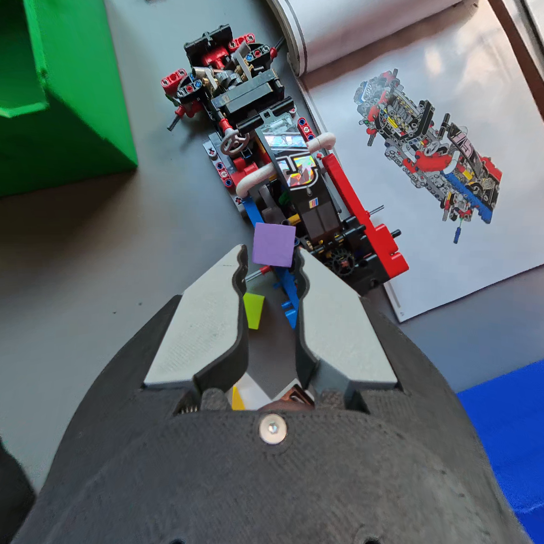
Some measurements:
Input: Tell me how far it is between the point at (264, 347) and the point at (321, 165). In centimetres, please. Number only.
Output: 17.1
Input: Estimate the camera's range to the point at (392, 390). In centimetres, please. Number only.
Output: 6.2
Input: distance camera the point at (264, 347)
In centimetres, please. Number only.
Output: 21.2
Input: How far away does the point at (19, 152) sit from the point where this was shot in centimetres? Number only.
Output: 15.5
Input: Is the point at (28, 362) nearer to the camera than the point at (210, 458), or the other way round?
Output: point at (210, 458)
Input: Estimate how far from the lens the point at (321, 165) is. In centimetres, please. Number only.
Output: 19.9
Input: The point at (232, 195) closer than 40cm to the lens?
Output: yes
